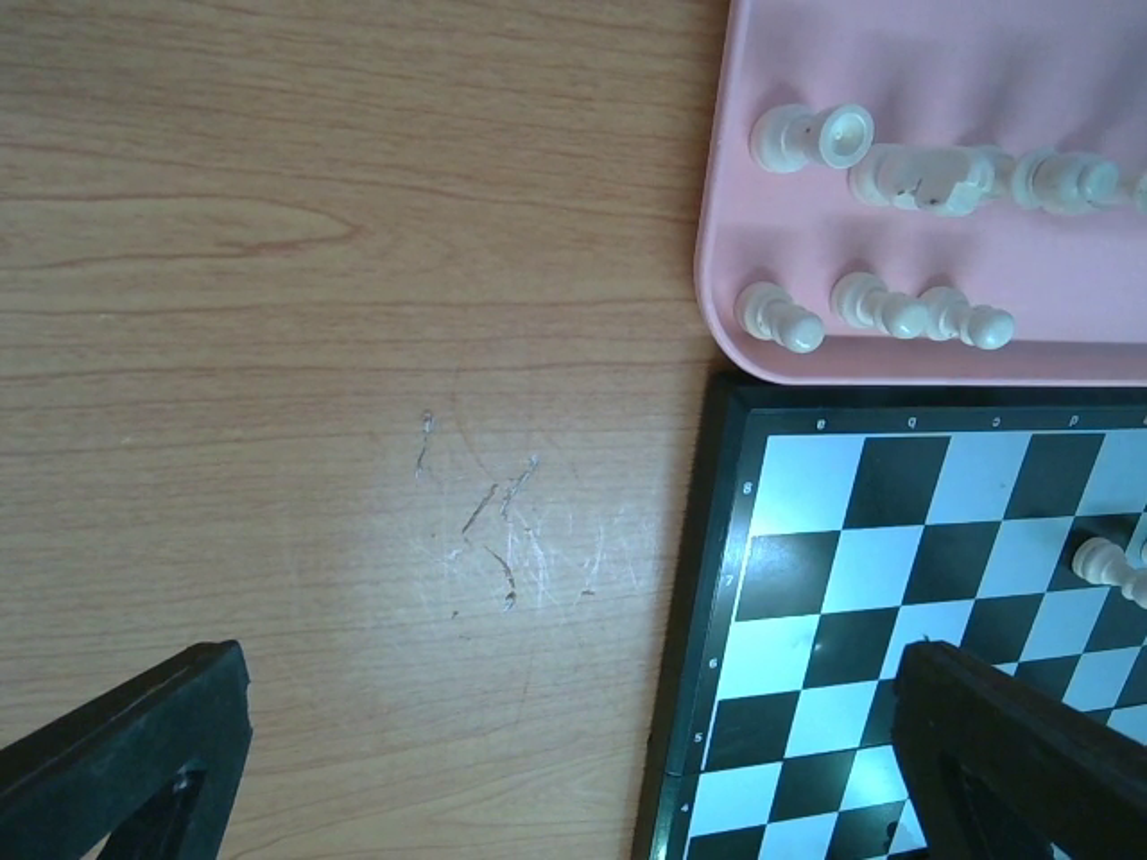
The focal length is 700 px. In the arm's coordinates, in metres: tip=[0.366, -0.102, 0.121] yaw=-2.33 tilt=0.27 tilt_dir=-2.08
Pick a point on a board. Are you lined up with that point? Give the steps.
Board: at (870, 520)
Where the gripper would land: (467, 421)
Gap right in the picture ≈ 0.122 m
Gap up in the picture ≈ -0.039 m
Picture right, in the arm's axes = (cos(yaw), sin(yaw)) = (cos(-2.33), sin(-2.33)) = (-0.688, -0.725)
Picture up, in the arm's axes = (-sin(yaw), cos(yaw)) = (0.725, -0.688)
Move = gap right × picture right + gap up × picture up = 0.122 × (-0.688, -0.725) + (-0.039) × (0.725, -0.688) = (-0.112, -0.062) m
Goal = tip + move = (0.366, -0.102) + (-0.112, -0.062) = (0.254, -0.164) m
Distance to move = √((-0.112)² + (-0.062)²) = 0.128 m
Lined up (within 0.02 m)? 0.128 ≥ 0.02, so no
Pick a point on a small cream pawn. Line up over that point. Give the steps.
Small cream pawn: at (986, 326)
Where the gripper would land: (467, 421)
Gap right in the picture ≈ 0.138 m
Gap up in the picture ≈ 0.026 m
Picture right, in the arm's axes = (cos(yaw), sin(yaw)) = (cos(-2.33), sin(-2.33)) = (-0.688, -0.725)
Picture up, in the arm's axes = (-sin(yaw), cos(yaw)) = (0.725, -0.688)
Move = gap right × picture right + gap up × picture up = 0.138 × (-0.688, -0.725) + 0.026 × (0.725, -0.688) = (-0.076, -0.118) m
Goal = tip + move = (0.366, -0.102) + (-0.076, -0.118) = (0.290, -0.220) m
Distance to move = √((-0.076)² + (-0.118)²) = 0.140 m
Lined up before the move (within 0.02 m)? 0.140 ≥ 0.02, so no
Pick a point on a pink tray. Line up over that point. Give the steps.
Pink tray: at (1022, 76)
Where the gripper would land: (467, 421)
Gap right in the picture ≈ 0.157 m
Gap up in the picture ≈ 0.089 m
Picture right, in the arm's axes = (cos(yaw), sin(yaw)) = (cos(-2.33), sin(-2.33)) = (-0.688, -0.725)
Picture up, in the arm's axes = (-sin(yaw), cos(yaw)) = (0.725, -0.688)
Move = gap right × picture right + gap up × picture up = 0.157 × (-0.688, -0.725) + 0.089 × (0.725, -0.688) = (-0.043, -0.175) m
Goal = tip + move = (0.366, -0.102) + (-0.043, -0.175) = (0.323, -0.277) m
Distance to move = √((-0.043)² + (-0.175)²) = 0.180 m
Lined up before the move (within 0.02 m)? 0.180 ≥ 0.02, so no
